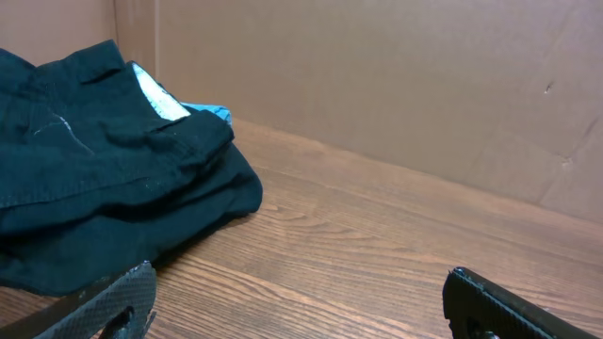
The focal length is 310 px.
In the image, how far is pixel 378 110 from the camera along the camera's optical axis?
1.908 ft

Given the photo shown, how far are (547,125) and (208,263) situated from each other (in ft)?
1.979

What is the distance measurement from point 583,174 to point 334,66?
1.649 ft

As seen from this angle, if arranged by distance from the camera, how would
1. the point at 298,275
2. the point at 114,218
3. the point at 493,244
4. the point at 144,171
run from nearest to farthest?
the point at 114,218
the point at 144,171
the point at 298,275
the point at 493,244

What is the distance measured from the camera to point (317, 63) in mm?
564

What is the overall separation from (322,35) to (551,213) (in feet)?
1.798

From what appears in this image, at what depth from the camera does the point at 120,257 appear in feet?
0.675

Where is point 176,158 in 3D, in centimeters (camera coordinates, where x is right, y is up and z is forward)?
(-10.9, 1.0, 26.5)

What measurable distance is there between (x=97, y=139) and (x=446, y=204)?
50.2cm

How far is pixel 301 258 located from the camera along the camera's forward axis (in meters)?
0.340

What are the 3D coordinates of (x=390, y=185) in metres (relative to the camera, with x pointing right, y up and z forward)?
(0.153, -0.027, 0.534)

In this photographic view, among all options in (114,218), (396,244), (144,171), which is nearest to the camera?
(114,218)

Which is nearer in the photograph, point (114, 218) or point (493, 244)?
point (114, 218)

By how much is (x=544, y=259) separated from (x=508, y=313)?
19.38 inches

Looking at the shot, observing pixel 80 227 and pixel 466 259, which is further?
pixel 466 259

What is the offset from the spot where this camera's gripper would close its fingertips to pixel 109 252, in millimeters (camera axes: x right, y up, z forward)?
(-127, -21, 106)

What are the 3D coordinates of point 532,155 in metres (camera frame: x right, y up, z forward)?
(0.429, 0.027, 0.564)

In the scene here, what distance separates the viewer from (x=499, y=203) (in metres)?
0.569

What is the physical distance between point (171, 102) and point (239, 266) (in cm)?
21.3

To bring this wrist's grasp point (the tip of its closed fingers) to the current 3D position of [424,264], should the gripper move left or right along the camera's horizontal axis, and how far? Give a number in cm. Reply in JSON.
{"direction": "right", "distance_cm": 15.1}

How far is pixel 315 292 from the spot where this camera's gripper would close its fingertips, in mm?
228

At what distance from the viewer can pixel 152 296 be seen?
0.095m

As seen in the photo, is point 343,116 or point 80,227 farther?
point 343,116

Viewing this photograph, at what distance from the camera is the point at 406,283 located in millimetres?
341

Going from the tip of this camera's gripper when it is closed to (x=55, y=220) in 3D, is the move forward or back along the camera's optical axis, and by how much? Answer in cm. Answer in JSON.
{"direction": "forward", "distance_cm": 8.9}

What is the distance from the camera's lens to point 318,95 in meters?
0.591

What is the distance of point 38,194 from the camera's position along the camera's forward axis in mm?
186
